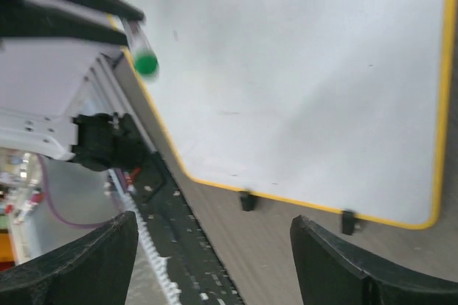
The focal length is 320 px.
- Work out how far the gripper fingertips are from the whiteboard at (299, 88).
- about 7.6 inches
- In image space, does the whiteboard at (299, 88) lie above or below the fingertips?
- above
